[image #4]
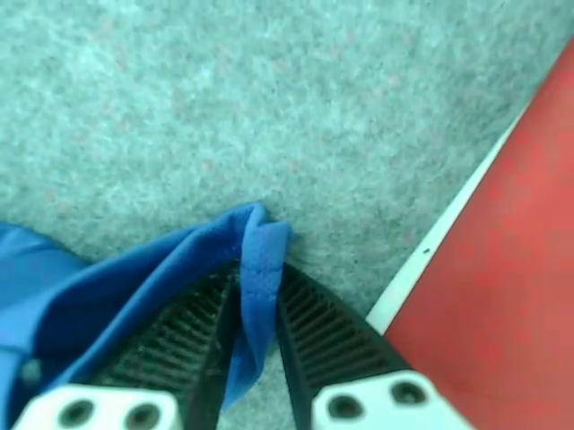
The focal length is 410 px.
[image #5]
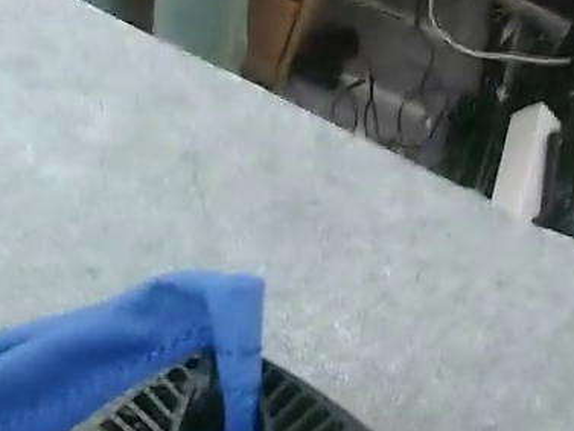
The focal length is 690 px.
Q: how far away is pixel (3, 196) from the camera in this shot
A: 14.3 inches
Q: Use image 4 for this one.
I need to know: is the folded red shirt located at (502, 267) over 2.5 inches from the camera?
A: yep
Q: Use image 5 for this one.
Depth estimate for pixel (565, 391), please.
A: 15.2 inches
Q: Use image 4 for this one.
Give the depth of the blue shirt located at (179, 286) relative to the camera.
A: 4.5 inches
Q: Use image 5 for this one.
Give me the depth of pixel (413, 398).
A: 14.3 inches
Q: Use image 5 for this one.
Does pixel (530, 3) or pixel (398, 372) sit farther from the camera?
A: pixel (530, 3)
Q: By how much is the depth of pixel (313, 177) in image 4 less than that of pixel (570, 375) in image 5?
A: 11.1 inches
